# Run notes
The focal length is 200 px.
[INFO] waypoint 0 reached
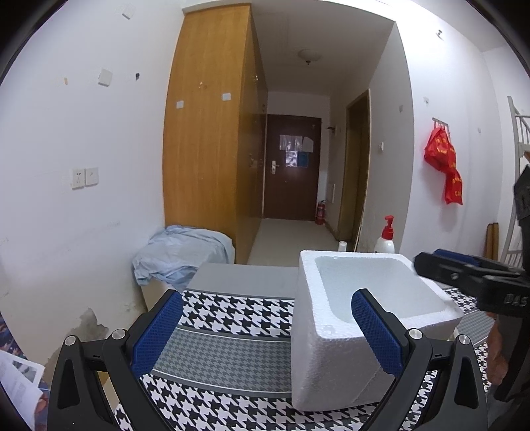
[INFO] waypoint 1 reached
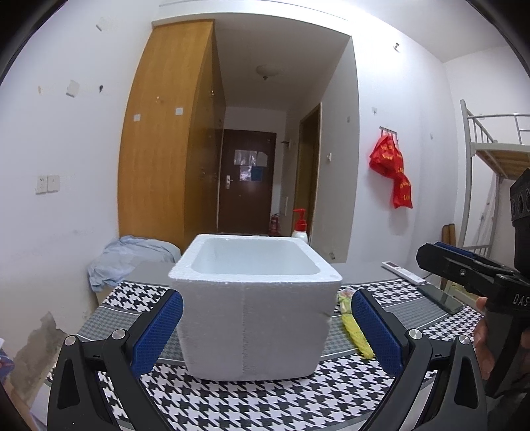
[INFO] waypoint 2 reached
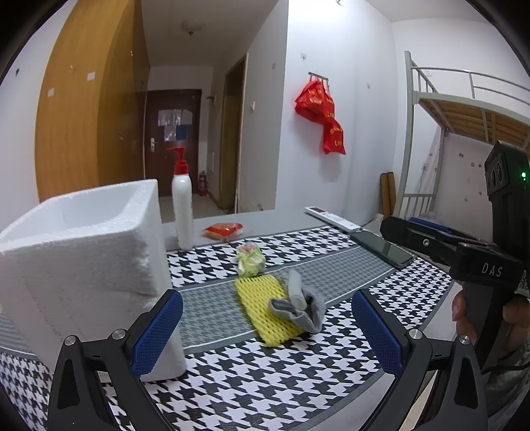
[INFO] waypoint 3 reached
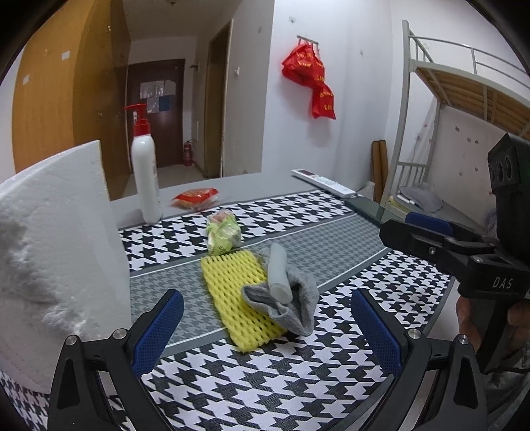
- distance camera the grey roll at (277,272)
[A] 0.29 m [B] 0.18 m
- [B] 0.18 m
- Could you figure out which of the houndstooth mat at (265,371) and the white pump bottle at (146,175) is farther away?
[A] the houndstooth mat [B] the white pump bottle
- [B] the white pump bottle
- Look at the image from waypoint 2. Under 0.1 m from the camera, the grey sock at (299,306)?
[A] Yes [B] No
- [B] No
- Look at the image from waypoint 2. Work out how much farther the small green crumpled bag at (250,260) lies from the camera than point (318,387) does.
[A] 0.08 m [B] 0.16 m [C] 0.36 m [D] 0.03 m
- [B] 0.16 m
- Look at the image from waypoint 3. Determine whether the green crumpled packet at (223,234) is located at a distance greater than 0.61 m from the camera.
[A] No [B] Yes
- [A] No
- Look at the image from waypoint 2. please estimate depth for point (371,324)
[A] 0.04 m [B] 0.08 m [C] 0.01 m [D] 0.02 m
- [B] 0.08 m
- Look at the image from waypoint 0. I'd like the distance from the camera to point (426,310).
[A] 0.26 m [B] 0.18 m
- [B] 0.18 m
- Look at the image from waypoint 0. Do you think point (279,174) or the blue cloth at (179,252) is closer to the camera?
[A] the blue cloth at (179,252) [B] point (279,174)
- [A] the blue cloth at (179,252)
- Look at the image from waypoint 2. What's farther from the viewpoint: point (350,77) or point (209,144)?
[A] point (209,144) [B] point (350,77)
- [A] point (209,144)
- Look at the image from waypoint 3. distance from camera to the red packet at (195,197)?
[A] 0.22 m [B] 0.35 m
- [B] 0.35 m
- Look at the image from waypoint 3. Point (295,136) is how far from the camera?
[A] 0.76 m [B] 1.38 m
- [B] 1.38 m
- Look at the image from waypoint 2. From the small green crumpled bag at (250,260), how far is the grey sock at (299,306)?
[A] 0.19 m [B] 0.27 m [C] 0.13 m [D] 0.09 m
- [C] 0.13 m
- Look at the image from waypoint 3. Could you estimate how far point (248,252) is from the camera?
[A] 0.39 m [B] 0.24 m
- [B] 0.24 m
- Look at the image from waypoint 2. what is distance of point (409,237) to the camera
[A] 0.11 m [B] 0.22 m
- [A] 0.11 m
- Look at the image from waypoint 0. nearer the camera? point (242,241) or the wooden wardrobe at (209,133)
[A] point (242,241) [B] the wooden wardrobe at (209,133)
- [B] the wooden wardrobe at (209,133)
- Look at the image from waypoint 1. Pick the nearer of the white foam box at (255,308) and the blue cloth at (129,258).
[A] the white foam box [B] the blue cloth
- [A] the white foam box
